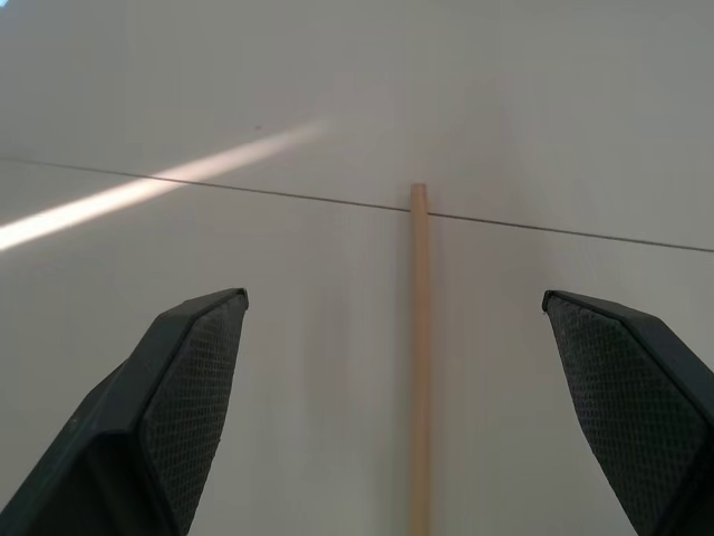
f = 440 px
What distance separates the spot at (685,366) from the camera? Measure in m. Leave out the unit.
0.064
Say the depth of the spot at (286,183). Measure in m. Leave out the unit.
0.211
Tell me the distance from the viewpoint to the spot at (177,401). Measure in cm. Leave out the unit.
6.5
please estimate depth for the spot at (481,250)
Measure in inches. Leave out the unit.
7.4
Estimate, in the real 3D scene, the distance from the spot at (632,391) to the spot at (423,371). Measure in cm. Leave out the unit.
9.8
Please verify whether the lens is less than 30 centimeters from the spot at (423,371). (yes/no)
Yes
